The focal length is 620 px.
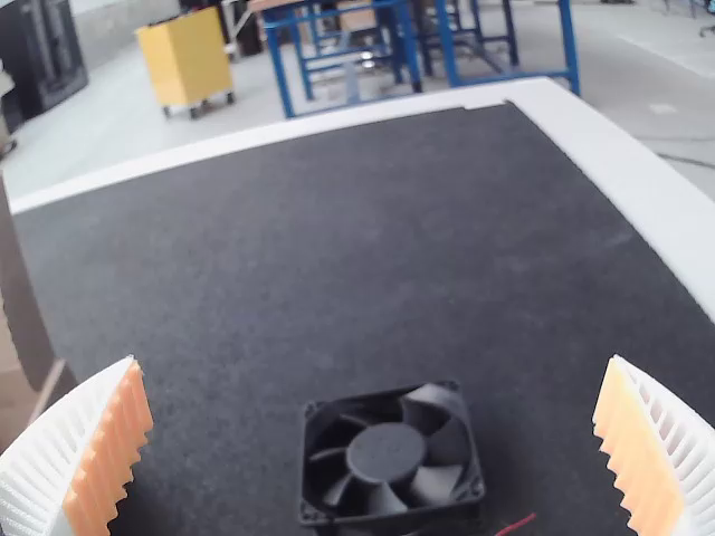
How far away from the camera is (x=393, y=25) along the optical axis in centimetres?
392.5

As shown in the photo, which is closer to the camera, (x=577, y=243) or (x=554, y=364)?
(x=554, y=364)

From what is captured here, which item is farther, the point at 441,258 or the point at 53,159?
the point at 53,159

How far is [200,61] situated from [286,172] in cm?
393.2

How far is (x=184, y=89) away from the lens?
166.87 inches

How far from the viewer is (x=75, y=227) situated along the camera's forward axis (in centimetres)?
83.2

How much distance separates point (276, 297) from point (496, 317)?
194 mm

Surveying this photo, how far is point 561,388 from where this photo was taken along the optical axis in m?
0.366

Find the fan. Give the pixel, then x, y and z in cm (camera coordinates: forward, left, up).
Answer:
(391,458), at (30.7, -1.3, -9.1)

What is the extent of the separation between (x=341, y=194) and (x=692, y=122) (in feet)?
9.398

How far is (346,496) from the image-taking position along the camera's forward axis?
0.294 meters

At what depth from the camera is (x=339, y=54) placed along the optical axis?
4059mm

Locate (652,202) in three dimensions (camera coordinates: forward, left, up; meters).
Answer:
(0.573, -0.298, 0.082)

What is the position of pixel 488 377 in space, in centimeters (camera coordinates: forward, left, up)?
(39.0, -8.0, -6.3)

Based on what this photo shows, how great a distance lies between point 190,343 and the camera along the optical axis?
493 mm

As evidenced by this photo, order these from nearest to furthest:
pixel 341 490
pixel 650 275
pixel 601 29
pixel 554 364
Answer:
pixel 341 490
pixel 554 364
pixel 650 275
pixel 601 29

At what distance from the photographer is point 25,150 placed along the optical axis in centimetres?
535.9

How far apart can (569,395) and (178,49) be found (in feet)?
14.464
